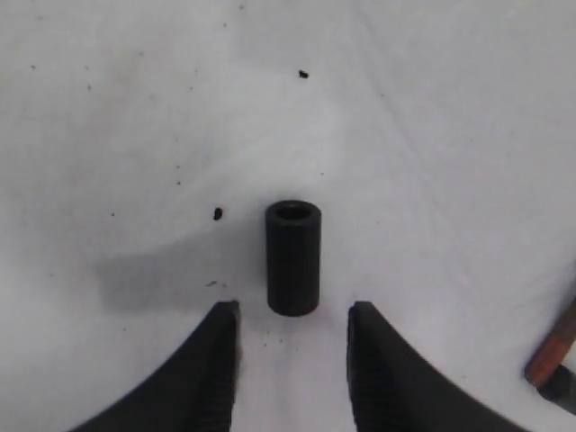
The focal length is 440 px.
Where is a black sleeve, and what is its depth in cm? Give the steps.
Pixel: (294, 256)
Endpoints: (292, 200), (292, 316)
Size in the image = 316 - 200 = 116 px
Real size ≈ 4.1 cm
Distance = focal length * real size / size in the image = 440 * 4.1 / 116 = 15.6 cm
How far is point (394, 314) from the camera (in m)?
0.188
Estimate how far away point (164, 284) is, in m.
0.150
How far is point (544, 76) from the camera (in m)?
0.158
